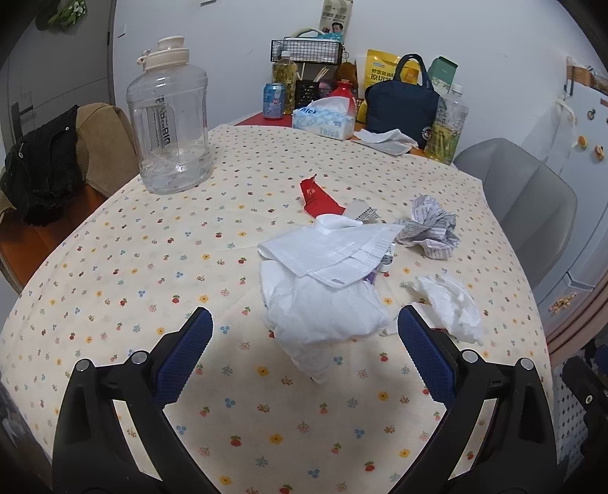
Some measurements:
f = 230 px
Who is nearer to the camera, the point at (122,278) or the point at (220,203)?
The point at (122,278).

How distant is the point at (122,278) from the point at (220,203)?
About 153 mm.

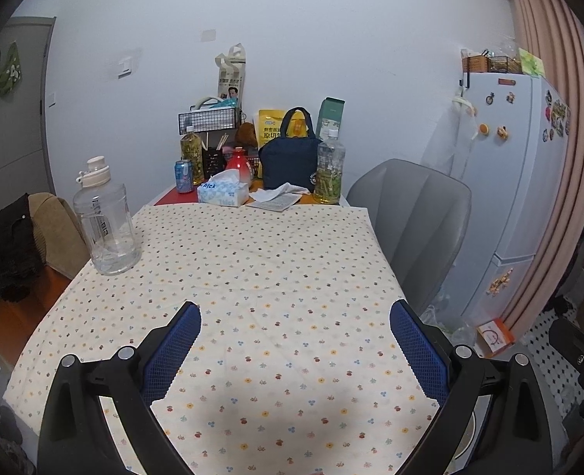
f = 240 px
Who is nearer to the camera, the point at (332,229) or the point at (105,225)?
The point at (105,225).

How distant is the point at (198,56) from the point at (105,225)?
About 928 mm.

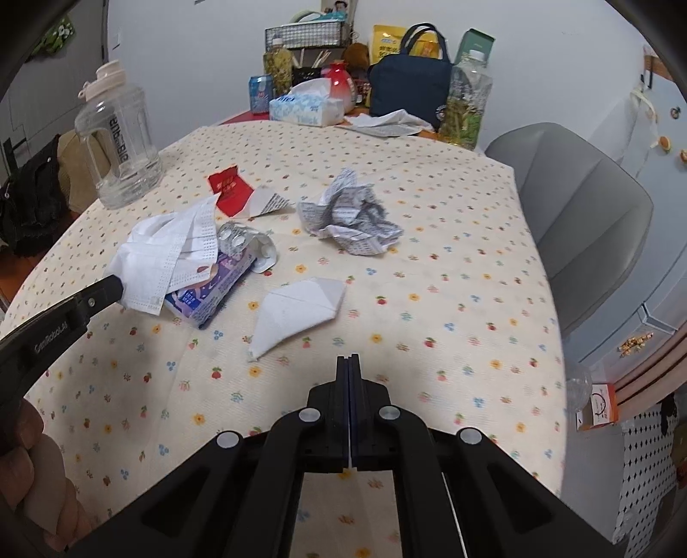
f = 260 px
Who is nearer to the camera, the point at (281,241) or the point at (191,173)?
The point at (281,241).

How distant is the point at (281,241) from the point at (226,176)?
About 114 mm.

